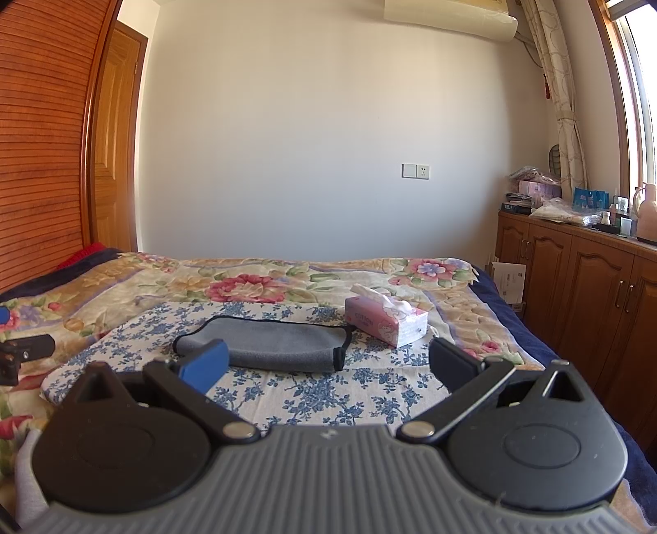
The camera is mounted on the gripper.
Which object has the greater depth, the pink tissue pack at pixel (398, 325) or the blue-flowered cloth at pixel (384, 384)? the pink tissue pack
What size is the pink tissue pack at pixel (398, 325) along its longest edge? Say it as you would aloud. seven inches
